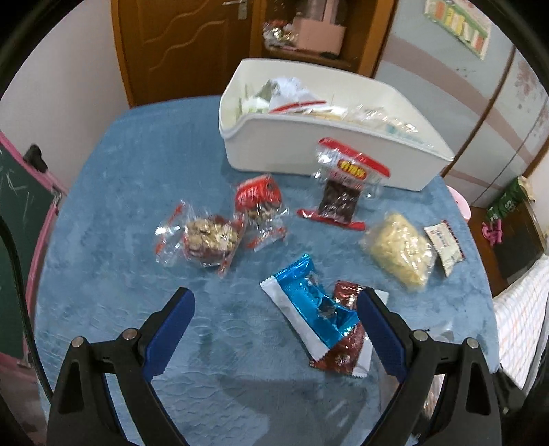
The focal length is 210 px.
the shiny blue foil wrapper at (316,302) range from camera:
15.5 centimetres
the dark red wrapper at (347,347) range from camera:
14.6 centimetres
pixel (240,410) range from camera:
12.5 centimetres
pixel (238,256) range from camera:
19.4 centimetres
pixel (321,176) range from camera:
21.5 centimetres
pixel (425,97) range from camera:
55.8 centimetres
